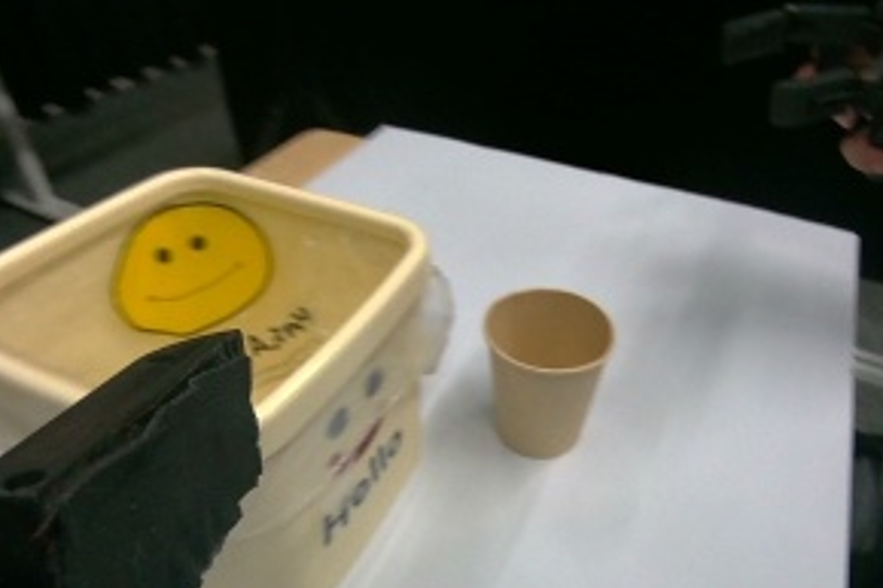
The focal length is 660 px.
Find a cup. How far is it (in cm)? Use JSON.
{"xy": [549, 333], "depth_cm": 41.5}
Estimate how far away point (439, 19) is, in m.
1.211
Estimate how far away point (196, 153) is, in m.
2.034
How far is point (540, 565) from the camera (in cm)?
34.6
